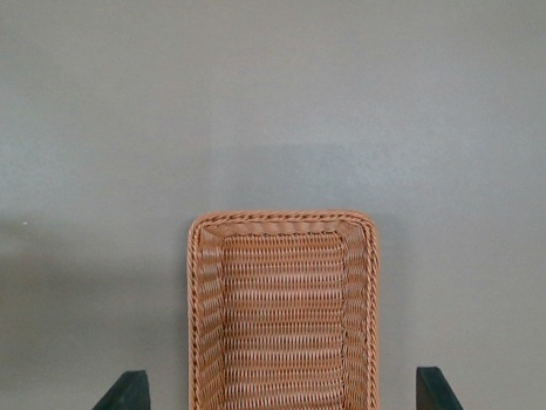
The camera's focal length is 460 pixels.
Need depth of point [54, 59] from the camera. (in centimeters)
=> 65.5 centimeters
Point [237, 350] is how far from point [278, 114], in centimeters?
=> 33.6 centimeters
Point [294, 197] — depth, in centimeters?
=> 64.1 centimeters
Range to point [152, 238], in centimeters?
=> 65.0 centimeters
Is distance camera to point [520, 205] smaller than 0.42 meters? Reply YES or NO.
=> NO
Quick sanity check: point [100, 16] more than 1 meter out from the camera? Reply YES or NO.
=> NO
